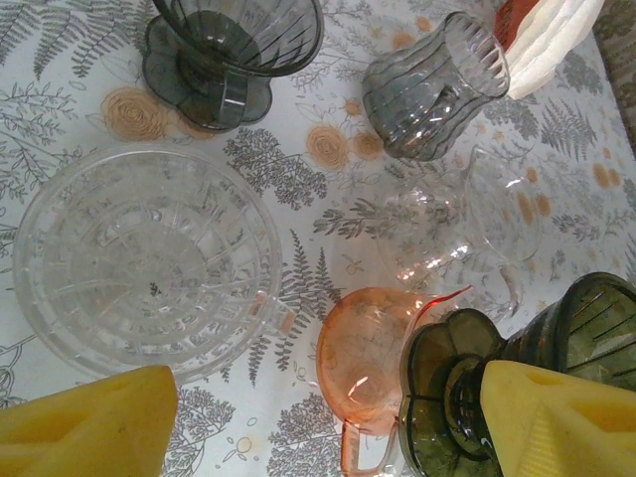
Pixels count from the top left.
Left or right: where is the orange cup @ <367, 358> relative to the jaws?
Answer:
Right.
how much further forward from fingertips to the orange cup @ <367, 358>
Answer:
15.8 centimeters.
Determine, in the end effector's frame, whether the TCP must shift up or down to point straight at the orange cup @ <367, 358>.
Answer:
Down.
